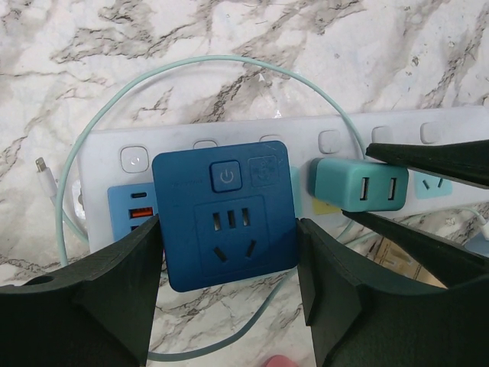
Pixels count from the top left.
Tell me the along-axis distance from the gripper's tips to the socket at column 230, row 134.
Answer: Approximately 63 millimetres.
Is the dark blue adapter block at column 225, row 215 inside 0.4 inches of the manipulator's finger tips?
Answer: No
